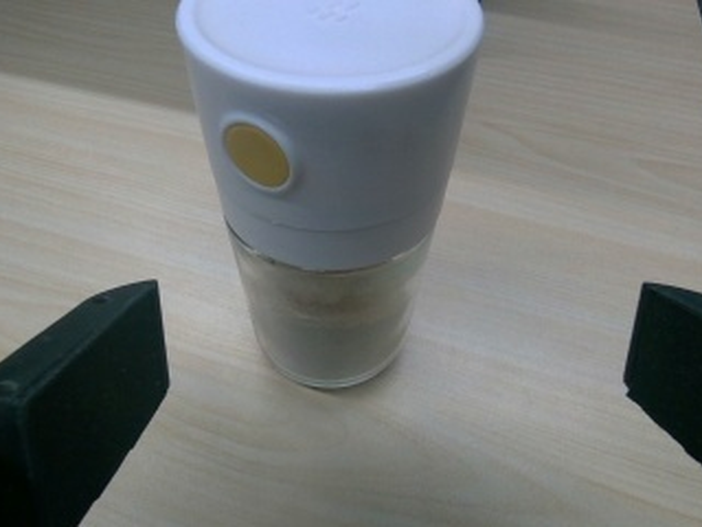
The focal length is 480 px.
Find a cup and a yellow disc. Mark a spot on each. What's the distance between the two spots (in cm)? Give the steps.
Cup: pixel (330, 80), depth ≈ 9.4 cm
Yellow disc: pixel (255, 152), depth ≈ 10.7 cm
Offset in the image plane ≈ 2.1 cm
Depth offset = 10.7 - 9.4 = 1.3 cm
Straight-line distance = √(offset in the image plane² + depth offset²) = √(2.1² + 1.3²) = 2.5 cm
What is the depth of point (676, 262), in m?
0.268
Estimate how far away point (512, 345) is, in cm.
23.4
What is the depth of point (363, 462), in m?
0.199
